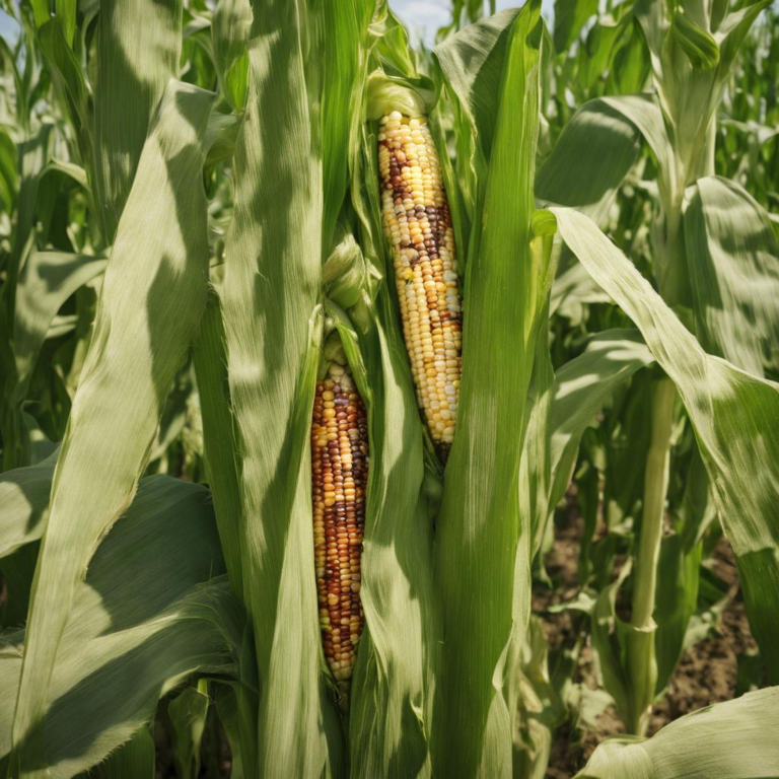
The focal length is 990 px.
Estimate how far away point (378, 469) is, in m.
0.536
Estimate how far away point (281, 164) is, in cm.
52.0
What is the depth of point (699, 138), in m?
0.721
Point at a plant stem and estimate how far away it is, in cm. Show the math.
Position in the image: (653, 504)
Edge pixels: (641, 628), (665, 378)
Apparent size = sqrt((665 - 641)^2 + (628 - 378)^2) = 251 px
Physical size ≈ 20.1 cm
Distance from the camera = focal length * physical size / apparent size = 990 * 20.1 / 251 = 79.3 cm
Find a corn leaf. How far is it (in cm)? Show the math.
Position in the image: (489, 434)
Edge pixels: (465, 775), (532, 2)
Apparent size = sqrt((532 - 465)^2 + (775 - 2)^2) = 776 px
Physical size ≈ 42.0 cm
Distance from the camera = focal length * physical size / apparent size = 990 * 42.0 / 776 = 53.6 cm
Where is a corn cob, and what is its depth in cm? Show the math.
Position in the image: (424, 269)
Edge pixels: (400, 114), (445, 461)
Apparent size = sqrt((445 - 400)^2 + (461 - 114)^2) = 350 px
Physical size ≈ 19.9 cm
Distance from the camera = focal length * physical size / apparent size = 990 * 19.9 / 350 = 56.3 cm
